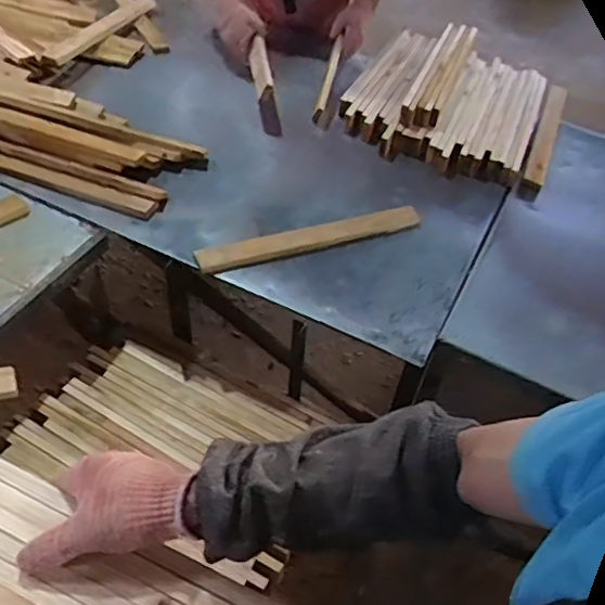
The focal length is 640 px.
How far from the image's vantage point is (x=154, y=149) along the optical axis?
1.35 metres

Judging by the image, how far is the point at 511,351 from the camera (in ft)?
3.75

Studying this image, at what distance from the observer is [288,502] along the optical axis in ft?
1.62

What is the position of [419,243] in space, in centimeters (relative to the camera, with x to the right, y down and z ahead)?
(23.6, -12.0, 129.2)

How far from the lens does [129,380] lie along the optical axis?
4.101 ft

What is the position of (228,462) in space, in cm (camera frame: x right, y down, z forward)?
(-6.1, 13.0, 52.0)

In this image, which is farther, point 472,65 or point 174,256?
point 472,65

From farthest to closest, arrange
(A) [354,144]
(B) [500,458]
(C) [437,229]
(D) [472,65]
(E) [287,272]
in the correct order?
(D) [472,65]
(A) [354,144]
(C) [437,229]
(E) [287,272]
(B) [500,458]

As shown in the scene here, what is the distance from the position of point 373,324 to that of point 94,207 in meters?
0.59

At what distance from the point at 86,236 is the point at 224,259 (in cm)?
26.2

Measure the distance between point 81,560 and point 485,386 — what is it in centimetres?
77.9

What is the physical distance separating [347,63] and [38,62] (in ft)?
2.57

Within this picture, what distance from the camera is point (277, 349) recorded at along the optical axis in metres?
1.49

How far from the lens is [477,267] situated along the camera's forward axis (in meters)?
1.24

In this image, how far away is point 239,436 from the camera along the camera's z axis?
3.899ft

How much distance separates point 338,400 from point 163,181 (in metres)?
0.62

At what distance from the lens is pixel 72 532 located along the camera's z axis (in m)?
0.50

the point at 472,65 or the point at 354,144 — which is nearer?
the point at 354,144

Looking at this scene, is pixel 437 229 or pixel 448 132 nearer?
pixel 437 229

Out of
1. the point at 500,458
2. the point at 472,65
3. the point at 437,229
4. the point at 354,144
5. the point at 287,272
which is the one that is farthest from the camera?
the point at 472,65

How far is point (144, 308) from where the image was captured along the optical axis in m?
2.03

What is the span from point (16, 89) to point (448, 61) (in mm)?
1054

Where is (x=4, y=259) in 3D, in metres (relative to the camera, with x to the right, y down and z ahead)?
(-0.542, -0.078, 1.162)
